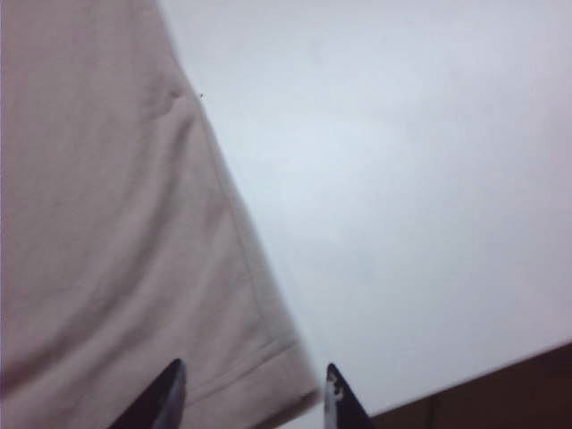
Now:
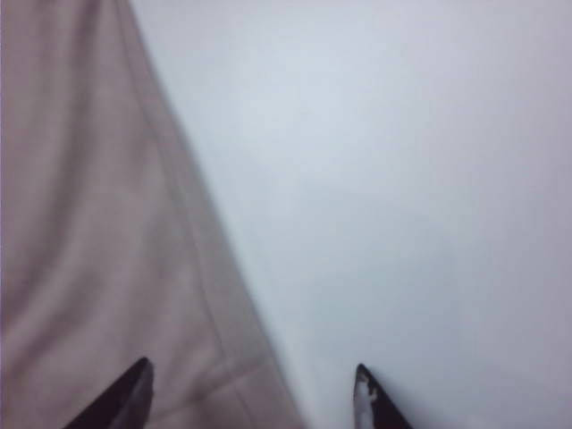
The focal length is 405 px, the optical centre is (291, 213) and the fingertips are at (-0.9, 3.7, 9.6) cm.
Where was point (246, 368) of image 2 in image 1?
[285, 347]
